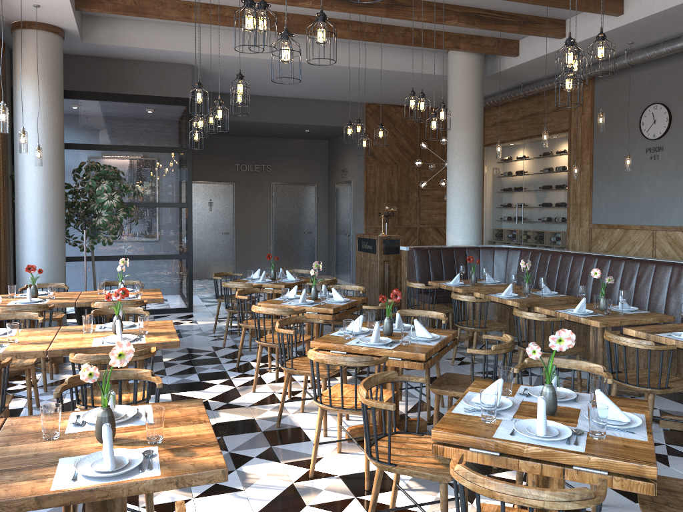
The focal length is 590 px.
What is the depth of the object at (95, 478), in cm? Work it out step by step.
Endpoints: (54, 474), (158, 457)
Physical size ≈ 38.1 cm
Size in pixels = √((158 − 54)² + (474 − 457)²) = 105 px
Distance = focal length × physical size ÷ size in pixels = 590 × 38.1 ÷ 105 = 214.1 cm
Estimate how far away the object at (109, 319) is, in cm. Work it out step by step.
Endpoints: (94, 323), (137, 321)
Physical size ≈ 34.5 cm
Size in pixels = √((137 − 94)² + (323 − 321)²) = 43 px
Distance = focal length × physical size ÷ size in pixels = 590 × 34.5 ÷ 43 = 473.4 cm
